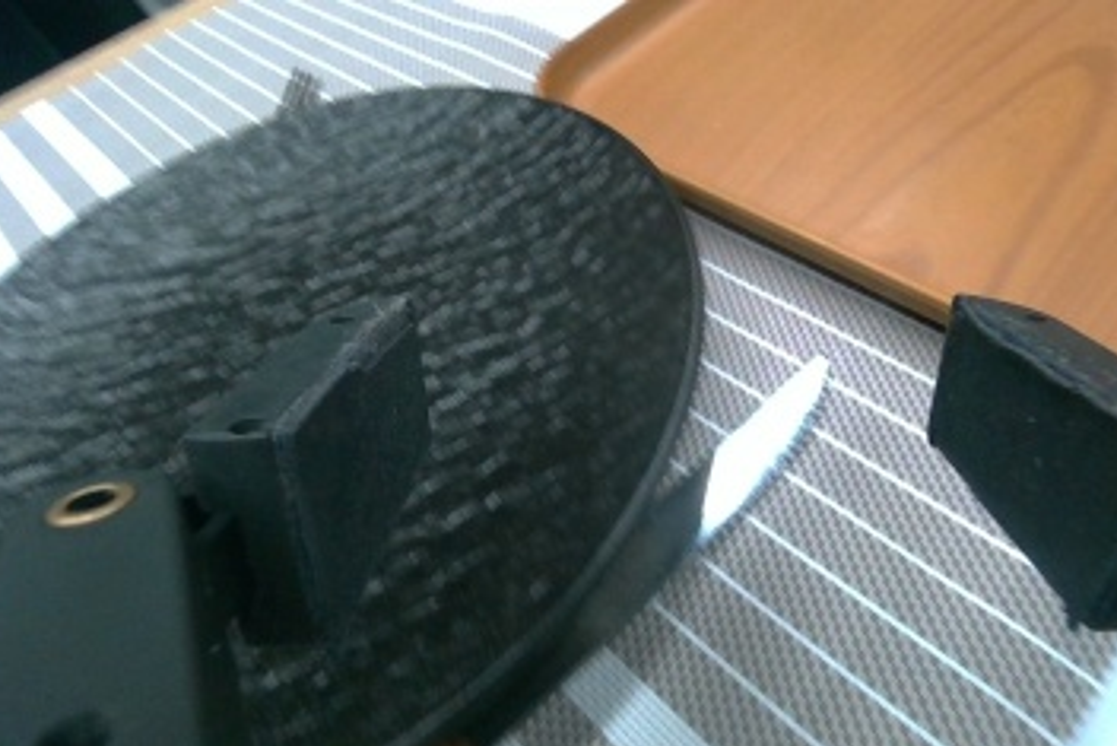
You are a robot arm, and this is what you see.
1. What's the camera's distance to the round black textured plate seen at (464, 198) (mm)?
198 mm
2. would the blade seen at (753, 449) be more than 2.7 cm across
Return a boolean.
false
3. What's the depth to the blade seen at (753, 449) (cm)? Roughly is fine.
15 cm
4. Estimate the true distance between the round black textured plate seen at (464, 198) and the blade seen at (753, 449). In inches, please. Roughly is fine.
4 in
